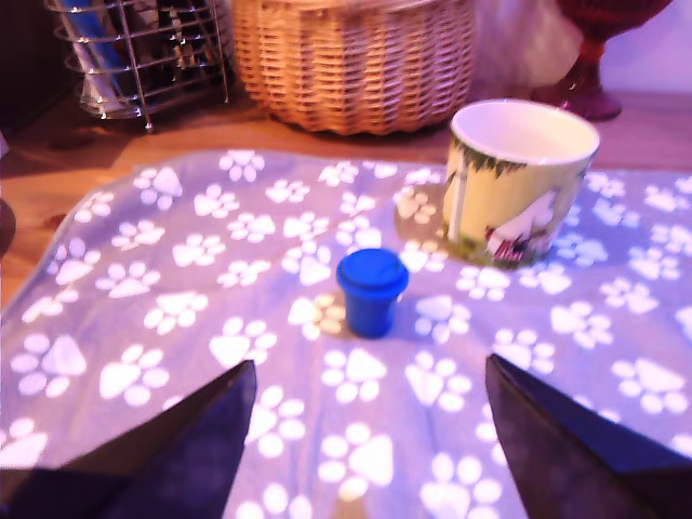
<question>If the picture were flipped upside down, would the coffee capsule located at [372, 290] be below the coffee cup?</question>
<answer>No.</answer>
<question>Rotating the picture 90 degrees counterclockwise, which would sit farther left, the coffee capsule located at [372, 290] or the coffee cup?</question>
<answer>The coffee cup.</answer>
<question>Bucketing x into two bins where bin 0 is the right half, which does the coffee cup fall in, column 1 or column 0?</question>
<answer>Column 0.</answer>
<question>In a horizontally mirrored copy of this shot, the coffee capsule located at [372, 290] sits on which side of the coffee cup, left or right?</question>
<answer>Right.</answer>
